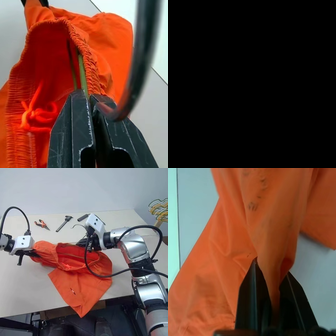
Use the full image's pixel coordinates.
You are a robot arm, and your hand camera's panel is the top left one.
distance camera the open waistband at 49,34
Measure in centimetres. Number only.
13.5

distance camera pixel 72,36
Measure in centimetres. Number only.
12.3

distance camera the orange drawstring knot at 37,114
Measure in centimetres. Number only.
15.0

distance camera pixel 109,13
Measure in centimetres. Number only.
37.7

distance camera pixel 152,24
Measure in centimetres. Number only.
5.0

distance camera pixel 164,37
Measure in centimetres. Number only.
40.2

